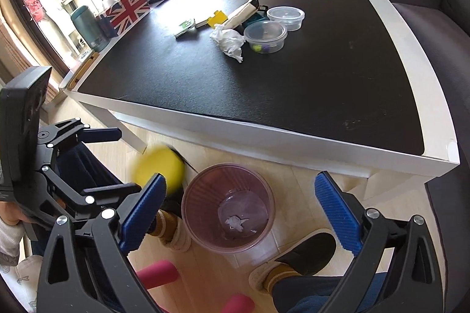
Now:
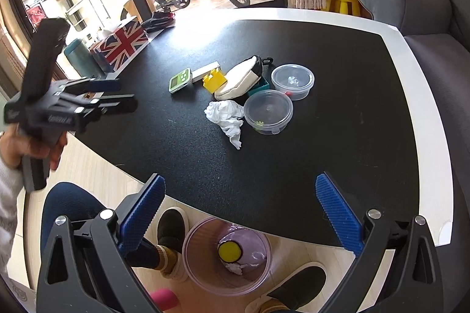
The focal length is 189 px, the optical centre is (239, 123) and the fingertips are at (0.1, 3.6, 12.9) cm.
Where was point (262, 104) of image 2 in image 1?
[259, 29]
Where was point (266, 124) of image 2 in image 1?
[264, 40]
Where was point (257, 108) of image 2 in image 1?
[255, 31]
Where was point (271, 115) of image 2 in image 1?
[268, 34]
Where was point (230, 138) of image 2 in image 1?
[232, 54]
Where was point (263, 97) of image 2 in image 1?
[260, 24]
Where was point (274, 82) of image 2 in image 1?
[269, 15]
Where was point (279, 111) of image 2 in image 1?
[275, 32]
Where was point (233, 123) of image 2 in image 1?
[235, 42]
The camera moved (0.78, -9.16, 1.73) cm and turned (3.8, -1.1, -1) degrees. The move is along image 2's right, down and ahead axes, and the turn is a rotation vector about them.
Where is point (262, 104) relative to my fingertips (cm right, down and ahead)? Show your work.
In image 1: (259, 29)
Lens distortion: too large to triangulate
Estimated depth: about 23.3 cm
Right of the camera = (x - centre x) * depth / focal length = (262 - 239) * 23.3 / 189 = 2.8 cm
Down from the camera = (y - centre y) * depth / focal length = (104 - 123) * 23.3 / 189 = -2.3 cm
Offset = (right, down, depth) - fingertips = (2.8, -2.3, 23.3) - (0.1, 3.6, 12.9) = (2.7, -5.9, 10.4) cm
Between the fingers? no
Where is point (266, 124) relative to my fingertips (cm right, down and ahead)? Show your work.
In image 1: (264, 40)
Lens distortion: too large to triangulate
Estimated depth: about 21.3 cm
Right of the camera = (x - centre x) * depth / focal length = (266 - 239) * 21.3 / 189 = 3.0 cm
Down from the camera = (y - centre y) * depth / focal length = (124 - 123) * 21.3 / 189 = 0.1 cm
Offset = (right, down, depth) - fingertips = (3.0, 0.1, 21.3) - (0.1, 3.6, 12.9) = (2.9, -3.5, 8.4) cm
Between the fingers? no
